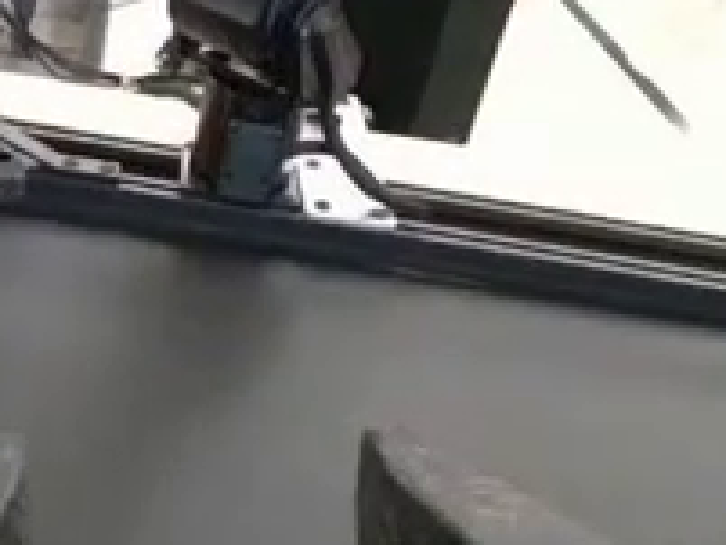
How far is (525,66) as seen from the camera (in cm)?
381.1

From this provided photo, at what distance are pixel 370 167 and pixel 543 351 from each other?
0.16 meters

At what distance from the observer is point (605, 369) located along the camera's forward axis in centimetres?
61.8

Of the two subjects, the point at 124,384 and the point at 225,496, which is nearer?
the point at 225,496

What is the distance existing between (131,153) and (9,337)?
18.7 centimetres

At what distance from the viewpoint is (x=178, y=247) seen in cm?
61.8

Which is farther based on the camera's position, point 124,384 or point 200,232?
point 200,232

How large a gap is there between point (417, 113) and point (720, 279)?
223.1 centimetres

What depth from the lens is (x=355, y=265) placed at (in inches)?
25.49

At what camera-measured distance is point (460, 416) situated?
547 millimetres

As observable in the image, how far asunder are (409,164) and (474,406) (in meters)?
0.23

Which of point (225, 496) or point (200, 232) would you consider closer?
point (225, 496)

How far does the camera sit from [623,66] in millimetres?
4031

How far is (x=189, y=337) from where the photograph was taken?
54.8 centimetres

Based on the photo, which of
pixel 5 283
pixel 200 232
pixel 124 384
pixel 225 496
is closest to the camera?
pixel 225 496

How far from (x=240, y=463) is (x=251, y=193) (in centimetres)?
20.0

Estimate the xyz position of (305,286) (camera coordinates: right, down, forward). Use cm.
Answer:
(-3.3, 0.8, 61.6)

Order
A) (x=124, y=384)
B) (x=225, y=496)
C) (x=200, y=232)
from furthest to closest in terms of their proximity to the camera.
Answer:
(x=200, y=232) > (x=124, y=384) > (x=225, y=496)

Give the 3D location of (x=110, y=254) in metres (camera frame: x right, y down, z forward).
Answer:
(-0.131, -0.009, 0.593)

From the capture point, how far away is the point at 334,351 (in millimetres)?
568

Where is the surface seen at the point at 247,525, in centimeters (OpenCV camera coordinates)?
(-4.5, 9.6, 44.6)

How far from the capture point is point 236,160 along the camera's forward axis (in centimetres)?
62.7

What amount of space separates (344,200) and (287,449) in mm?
201
